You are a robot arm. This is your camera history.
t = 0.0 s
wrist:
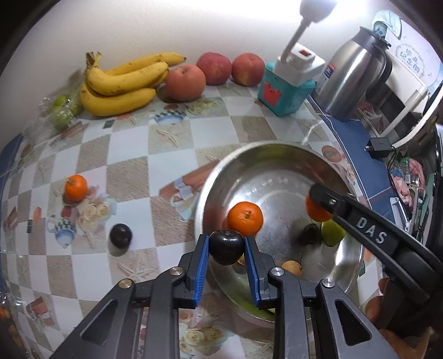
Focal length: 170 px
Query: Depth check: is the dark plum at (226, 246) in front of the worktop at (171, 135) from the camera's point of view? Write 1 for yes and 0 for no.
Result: 1
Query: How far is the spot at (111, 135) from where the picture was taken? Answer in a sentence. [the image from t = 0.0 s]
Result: The distance between the lens and the spot at (111, 135) is 8.7 inches.
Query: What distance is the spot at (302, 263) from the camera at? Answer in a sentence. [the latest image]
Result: Seen from the camera, the spot at (302, 263) lies at a depth of 7.5 inches.
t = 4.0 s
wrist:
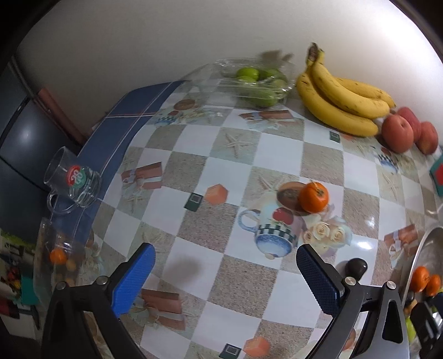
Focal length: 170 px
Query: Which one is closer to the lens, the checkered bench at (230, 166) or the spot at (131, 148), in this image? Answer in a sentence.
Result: The checkered bench at (230, 166) and the spot at (131, 148) differ in depth, and the closer of them is the checkered bench at (230, 166).
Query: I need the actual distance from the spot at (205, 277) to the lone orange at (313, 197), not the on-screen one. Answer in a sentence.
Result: A straight line from the spot at (205, 277) to the lone orange at (313, 197) would be 6.1 inches long.
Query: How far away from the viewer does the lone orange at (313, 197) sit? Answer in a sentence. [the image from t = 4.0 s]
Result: Relative to the camera, the lone orange at (313, 197) sits at a depth of 6.6 inches.
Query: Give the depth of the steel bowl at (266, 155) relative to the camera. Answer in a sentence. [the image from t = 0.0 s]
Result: Relative to the camera, the steel bowl at (266, 155) sits at a depth of 8.6 inches.
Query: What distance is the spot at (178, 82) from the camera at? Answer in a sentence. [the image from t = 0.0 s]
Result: The spot at (178, 82) lies at roughly 8.9 inches from the camera.
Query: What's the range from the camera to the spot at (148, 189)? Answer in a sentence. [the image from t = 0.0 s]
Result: Looking through the camera, the spot at (148, 189) is about 7.9 inches away.
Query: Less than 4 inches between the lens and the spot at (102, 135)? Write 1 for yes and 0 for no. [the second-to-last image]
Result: 0
